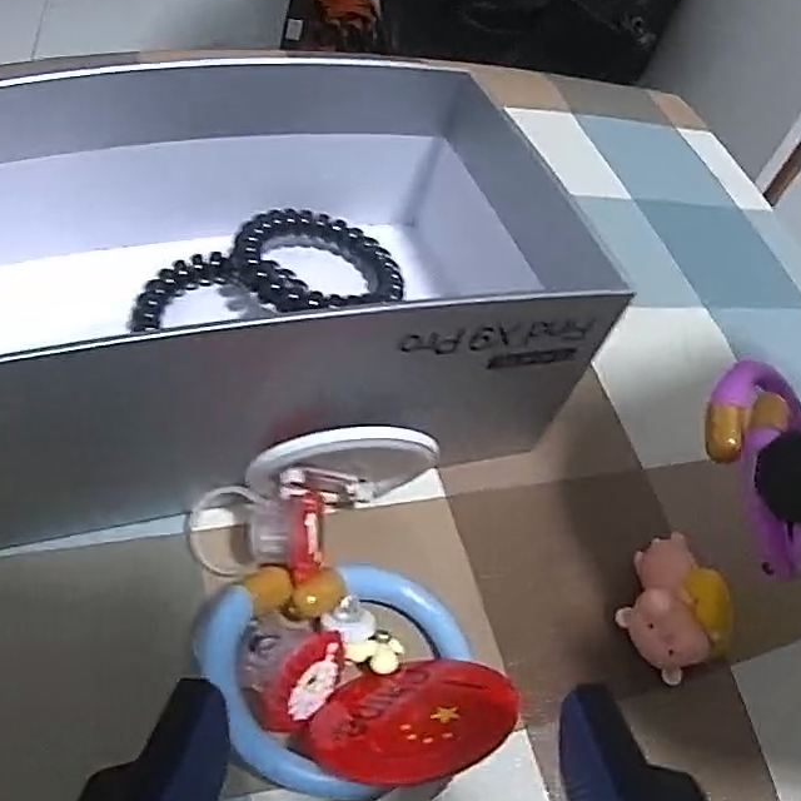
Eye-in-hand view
**Tap the round badge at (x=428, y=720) on its side nearest the pink pig charm. Does it scoot right or left as the camera sees it?
a. right b. left**
b.

**A pointer held at the round badge should indicate the pink pig charm. Which way in the image does it aim horizontally, left or right?
a. left b. right**
b.

